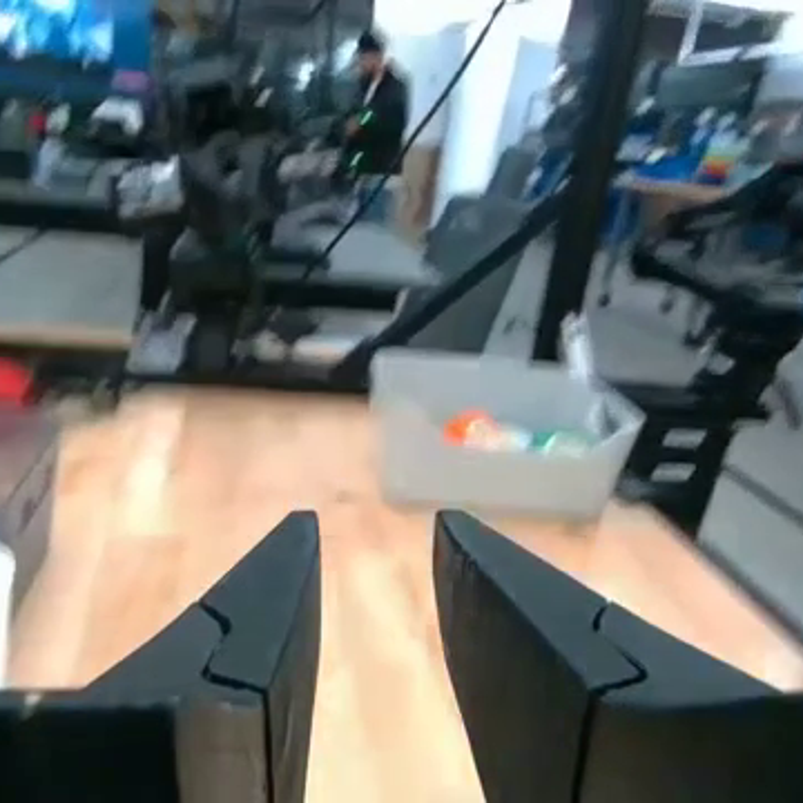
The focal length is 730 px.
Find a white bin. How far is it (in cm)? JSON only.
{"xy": [431, 387], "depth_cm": 65.6}
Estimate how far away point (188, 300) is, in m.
0.733
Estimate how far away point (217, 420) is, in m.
0.663
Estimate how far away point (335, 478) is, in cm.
58.1
